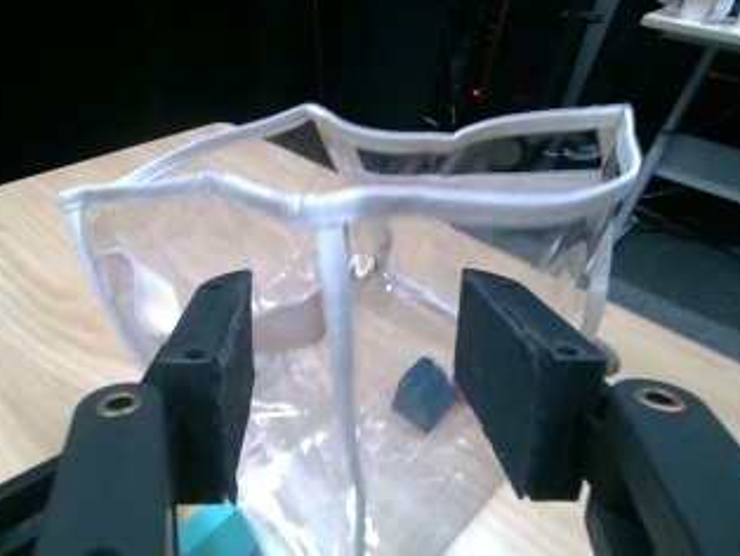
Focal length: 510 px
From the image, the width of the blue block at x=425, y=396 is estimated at 3.8 centimeters.
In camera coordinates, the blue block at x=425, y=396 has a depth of 33.7 centimeters.
